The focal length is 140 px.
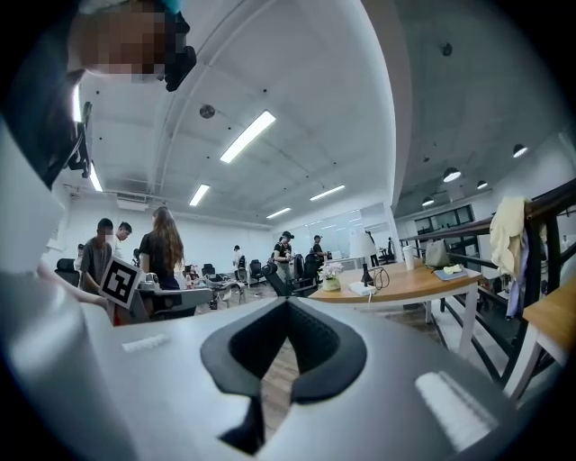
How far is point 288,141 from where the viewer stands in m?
2.96

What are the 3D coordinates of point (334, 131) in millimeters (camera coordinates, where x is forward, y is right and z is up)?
(2719, 1110, 2358)

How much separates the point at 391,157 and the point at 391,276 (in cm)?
211.4

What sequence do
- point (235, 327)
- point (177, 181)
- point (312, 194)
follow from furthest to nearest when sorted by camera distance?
point (312, 194)
point (177, 181)
point (235, 327)

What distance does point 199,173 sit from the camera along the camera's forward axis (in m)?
3.34

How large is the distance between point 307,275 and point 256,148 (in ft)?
10.32

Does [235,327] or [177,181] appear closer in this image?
[235,327]

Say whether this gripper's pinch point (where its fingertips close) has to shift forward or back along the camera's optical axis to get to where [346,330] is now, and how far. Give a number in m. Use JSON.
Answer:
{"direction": "back", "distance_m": 0.052}

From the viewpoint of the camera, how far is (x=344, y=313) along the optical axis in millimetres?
69

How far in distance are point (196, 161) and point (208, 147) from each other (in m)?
0.62

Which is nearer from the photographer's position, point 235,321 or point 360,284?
point 235,321

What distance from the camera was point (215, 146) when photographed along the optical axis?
2596mm

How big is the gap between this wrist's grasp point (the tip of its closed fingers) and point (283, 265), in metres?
2.72

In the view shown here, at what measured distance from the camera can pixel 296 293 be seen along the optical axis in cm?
159.4

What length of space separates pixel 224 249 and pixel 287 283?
342.9 centimetres

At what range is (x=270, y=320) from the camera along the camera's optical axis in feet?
0.28

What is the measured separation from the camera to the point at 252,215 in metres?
5.80

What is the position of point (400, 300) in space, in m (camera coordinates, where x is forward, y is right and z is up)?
(0.515, 0.557, -0.345)

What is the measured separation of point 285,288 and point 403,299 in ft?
4.92

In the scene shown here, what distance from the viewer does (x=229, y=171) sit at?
3.62m

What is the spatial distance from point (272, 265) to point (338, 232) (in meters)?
3.83

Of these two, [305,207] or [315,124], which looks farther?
[305,207]

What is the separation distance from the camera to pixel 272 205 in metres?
6.16

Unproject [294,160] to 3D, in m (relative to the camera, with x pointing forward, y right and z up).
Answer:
(3.679, 0.203, 2.039)

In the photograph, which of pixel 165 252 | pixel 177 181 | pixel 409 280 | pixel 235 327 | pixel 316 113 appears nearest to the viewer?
pixel 235 327

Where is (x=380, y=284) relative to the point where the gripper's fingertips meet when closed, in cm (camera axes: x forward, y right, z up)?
(64.2, 60.8, -29.4)

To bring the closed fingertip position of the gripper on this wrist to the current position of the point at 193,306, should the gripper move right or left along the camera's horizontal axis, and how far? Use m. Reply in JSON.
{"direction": "left", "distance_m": 0.153}
